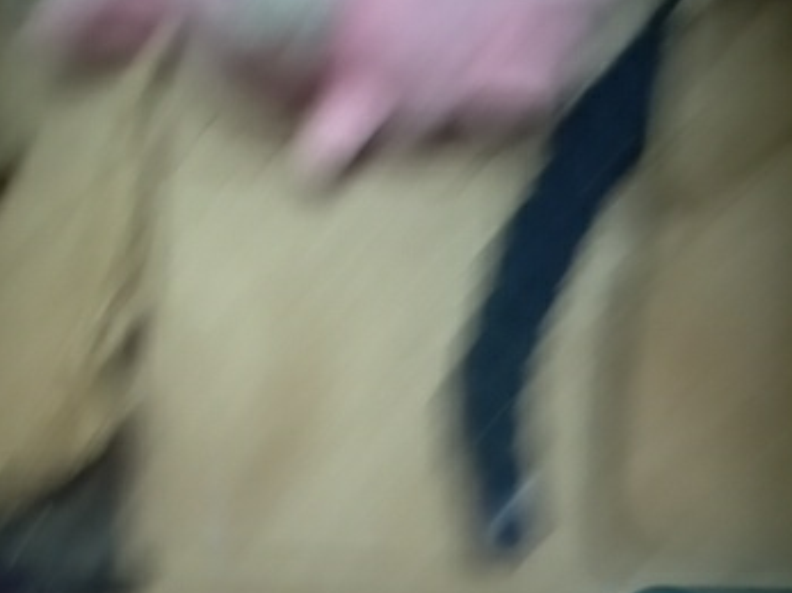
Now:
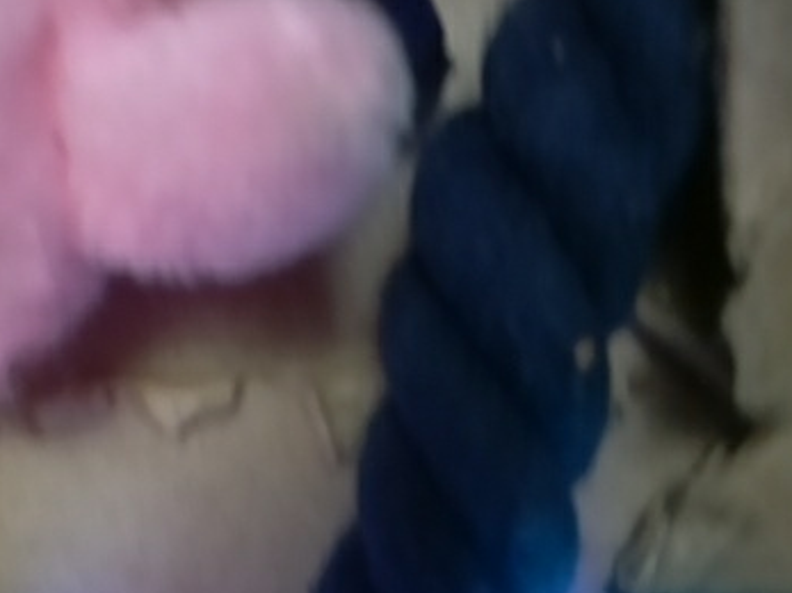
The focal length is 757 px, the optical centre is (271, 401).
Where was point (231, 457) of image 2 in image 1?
[472, 219]
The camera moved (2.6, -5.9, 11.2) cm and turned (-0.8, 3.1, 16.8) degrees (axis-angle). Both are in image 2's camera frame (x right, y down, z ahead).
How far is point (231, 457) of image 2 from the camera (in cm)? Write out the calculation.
Match in image 1: (472, 219)
Lens distortion: small
Corrected for the turn = (472, 219) rotated by (0.8, -3.1, -16.8) degrees = (368, 166)
Parallax in y = 166 − 457 = -291 px
Pixels from centre = 166 − 401 = -235 px
Depth = (focal length × move down − pixels from centre × move ahead) ÷ parallax = (757 × (-5.9) − (-235) × 11.2) ÷ (-291) = (-4466.3 − (-2632)) ÷ (-291) = -1834.3 ÷ (-291) = 6.3 cm
